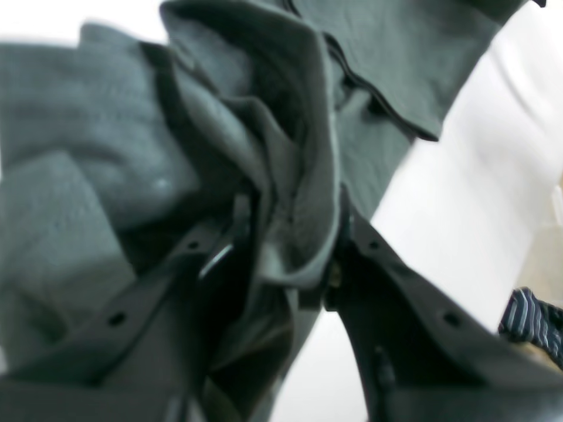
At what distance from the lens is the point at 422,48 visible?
25.7 cm

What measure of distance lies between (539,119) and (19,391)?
0.413m

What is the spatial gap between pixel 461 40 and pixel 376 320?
0.293 metres

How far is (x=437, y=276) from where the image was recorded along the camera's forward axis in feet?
0.763

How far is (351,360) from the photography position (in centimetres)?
19.9

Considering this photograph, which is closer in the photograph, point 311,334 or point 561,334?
point 311,334

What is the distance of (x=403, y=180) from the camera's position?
23.6cm

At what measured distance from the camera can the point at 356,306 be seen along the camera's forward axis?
86 mm

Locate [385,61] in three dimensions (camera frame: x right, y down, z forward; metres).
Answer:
(0.076, -0.110, 0.232)

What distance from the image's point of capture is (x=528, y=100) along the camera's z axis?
0.307 meters

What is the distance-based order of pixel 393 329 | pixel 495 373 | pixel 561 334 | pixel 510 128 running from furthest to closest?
pixel 561 334
pixel 510 128
pixel 393 329
pixel 495 373

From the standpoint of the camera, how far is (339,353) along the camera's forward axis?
0.197 metres

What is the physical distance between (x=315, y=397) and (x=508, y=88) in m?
0.321

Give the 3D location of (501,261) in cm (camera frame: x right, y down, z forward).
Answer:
(18.5, 4.2, 26.2)

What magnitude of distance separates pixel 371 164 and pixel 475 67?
157 mm

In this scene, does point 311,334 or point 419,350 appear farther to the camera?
point 311,334

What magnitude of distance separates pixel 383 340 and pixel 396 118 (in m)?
0.190

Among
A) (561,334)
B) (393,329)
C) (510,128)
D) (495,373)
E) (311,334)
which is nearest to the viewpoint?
(495,373)

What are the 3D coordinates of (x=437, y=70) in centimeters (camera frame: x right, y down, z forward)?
(12.9, -11.6, 26.1)

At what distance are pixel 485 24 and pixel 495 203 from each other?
16.0 centimetres

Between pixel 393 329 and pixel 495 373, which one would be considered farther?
pixel 393 329

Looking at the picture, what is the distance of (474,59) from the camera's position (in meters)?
0.276

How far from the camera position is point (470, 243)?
0.251 metres
